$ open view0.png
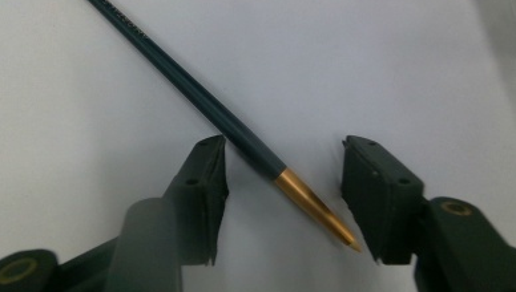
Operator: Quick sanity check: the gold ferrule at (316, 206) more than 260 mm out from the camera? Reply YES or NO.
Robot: NO
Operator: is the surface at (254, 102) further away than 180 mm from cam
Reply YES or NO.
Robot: NO
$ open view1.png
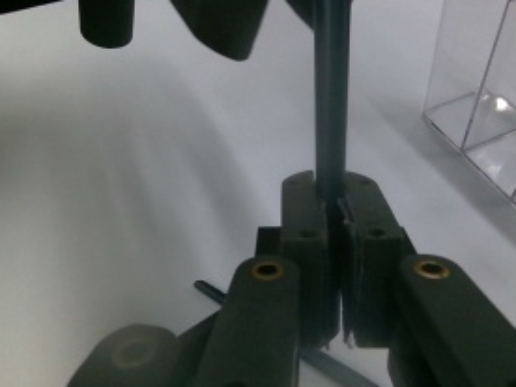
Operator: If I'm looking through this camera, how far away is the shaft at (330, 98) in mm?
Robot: 80 mm
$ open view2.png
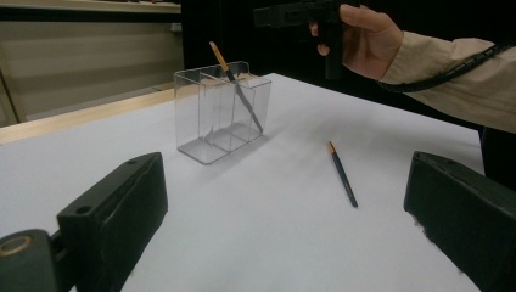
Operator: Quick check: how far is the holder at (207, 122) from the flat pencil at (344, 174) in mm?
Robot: 179 mm
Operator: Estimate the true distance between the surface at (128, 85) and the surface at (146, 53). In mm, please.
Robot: 232 mm
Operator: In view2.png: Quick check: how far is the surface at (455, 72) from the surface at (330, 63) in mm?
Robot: 161 mm
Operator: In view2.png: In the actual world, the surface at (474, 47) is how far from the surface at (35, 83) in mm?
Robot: 1571 mm
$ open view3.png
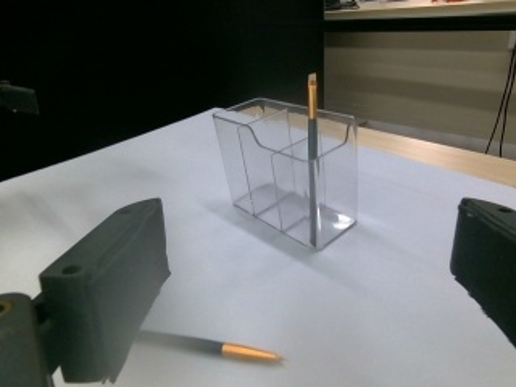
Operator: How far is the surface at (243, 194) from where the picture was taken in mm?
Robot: 347 mm
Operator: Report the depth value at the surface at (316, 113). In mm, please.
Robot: 300 mm
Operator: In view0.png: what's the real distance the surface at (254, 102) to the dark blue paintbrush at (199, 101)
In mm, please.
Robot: 21 mm
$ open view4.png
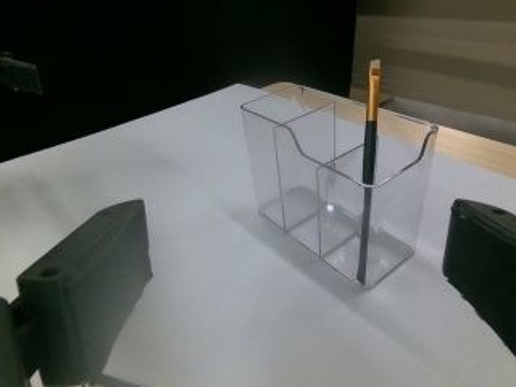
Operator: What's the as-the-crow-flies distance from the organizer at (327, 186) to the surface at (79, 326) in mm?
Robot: 172 mm
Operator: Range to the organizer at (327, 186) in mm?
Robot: 211 mm
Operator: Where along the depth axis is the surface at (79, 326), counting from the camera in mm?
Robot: 57 mm
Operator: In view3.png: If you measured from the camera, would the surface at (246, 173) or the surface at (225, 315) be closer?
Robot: The surface at (225, 315)
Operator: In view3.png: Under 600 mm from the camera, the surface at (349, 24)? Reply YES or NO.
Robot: NO
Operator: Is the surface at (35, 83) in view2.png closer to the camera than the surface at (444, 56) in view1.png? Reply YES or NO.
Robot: NO
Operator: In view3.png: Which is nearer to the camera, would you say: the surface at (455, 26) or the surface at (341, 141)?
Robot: The surface at (341, 141)
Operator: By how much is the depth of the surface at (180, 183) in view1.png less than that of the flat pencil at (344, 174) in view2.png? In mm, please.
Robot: 78 mm
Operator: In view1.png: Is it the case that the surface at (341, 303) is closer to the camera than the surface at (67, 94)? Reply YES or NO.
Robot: YES
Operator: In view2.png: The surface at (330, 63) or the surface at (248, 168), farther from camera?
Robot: The surface at (330, 63)
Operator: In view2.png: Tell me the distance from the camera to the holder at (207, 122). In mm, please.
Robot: 300 mm
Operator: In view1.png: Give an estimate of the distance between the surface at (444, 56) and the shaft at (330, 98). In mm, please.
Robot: 170 mm
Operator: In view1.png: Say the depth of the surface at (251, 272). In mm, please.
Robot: 70 mm
